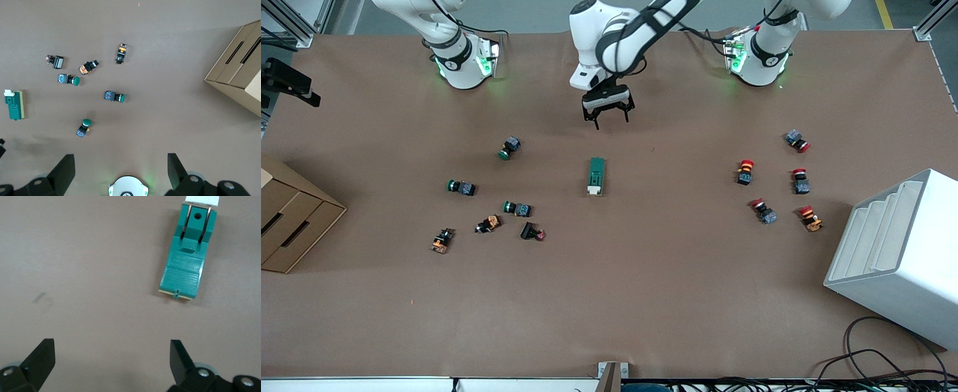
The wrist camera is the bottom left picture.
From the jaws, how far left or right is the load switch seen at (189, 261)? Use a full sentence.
The side offset from the fingertips to the load switch seen at (189, 261) works out to 8.7 centimetres to the right.
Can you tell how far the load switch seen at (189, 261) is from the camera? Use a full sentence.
The estimated depth of the load switch seen at (189, 261) from the camera is 23.5 centimetres.
